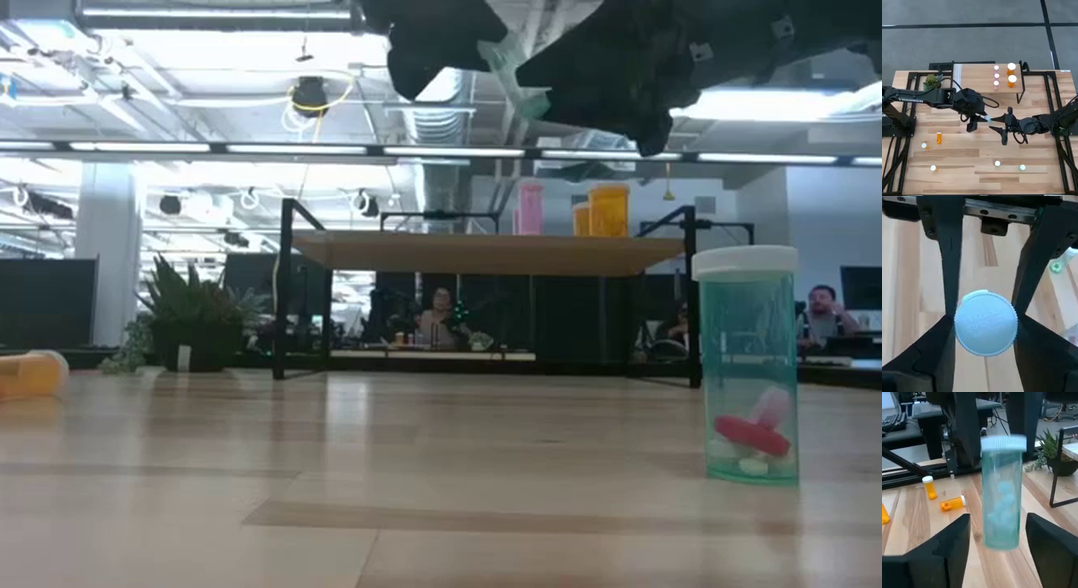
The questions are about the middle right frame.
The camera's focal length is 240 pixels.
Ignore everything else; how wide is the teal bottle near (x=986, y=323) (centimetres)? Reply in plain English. A grasp on the teal bottle near (x=986, y=323) requires a jaw opening of about 2.5 centimetres.
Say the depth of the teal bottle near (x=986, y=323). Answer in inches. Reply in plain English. The camera is separated from the teal bottle near (x=986, y=323) by 3.8 inches.
